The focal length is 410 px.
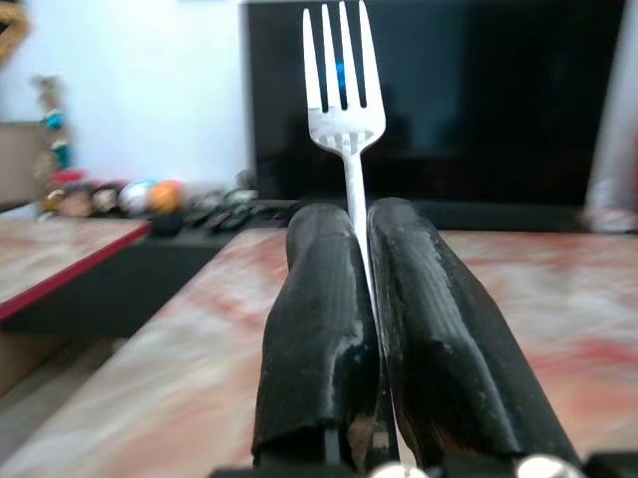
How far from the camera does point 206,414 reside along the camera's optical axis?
0.29 meters

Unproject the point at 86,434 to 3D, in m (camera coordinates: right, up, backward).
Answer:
(-0.162, -0.140, -0.280)

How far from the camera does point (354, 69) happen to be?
0.13m

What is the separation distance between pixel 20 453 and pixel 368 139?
31.2 centimetres

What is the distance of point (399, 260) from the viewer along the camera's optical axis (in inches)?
2.78

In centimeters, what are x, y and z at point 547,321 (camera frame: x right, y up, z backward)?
(23.5, -8.8, -40.4)

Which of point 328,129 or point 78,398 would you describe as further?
point 78,398

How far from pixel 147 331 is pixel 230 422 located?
0.17m

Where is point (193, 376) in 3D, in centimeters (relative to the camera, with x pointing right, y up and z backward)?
(-10.4, -12.0, -33.7)

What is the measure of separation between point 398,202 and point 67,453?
11.54 inches

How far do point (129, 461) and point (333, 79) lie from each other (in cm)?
26.7

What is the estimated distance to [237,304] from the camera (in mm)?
460

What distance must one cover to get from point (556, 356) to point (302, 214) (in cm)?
34.7

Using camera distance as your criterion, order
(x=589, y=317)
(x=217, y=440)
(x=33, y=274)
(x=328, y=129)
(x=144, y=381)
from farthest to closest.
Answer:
(x=33, y=274) → (x=589, y=317) → (x=144, y=381) → (x=217, y=440) → (x=328, y=129)

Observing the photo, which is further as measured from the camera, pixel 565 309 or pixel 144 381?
pixel 565 309

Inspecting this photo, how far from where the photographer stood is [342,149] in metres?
0.12

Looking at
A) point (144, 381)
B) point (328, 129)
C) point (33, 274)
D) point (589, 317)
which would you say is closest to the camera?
point (328, 129)

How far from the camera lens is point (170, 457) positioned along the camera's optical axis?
0.26m

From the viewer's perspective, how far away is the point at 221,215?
134.8 centimetres

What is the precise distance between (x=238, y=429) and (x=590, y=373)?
0.927 feet

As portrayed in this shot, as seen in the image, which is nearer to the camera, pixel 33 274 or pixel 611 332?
pixel 611 332

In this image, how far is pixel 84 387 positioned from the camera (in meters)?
0.33

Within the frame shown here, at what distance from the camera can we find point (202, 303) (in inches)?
18.32
